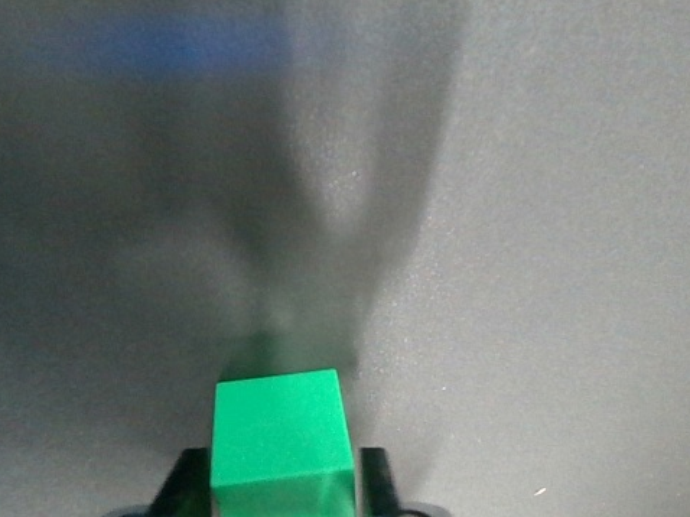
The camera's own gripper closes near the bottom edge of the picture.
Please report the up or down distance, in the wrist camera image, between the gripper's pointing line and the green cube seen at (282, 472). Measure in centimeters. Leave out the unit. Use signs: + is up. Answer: 2.3
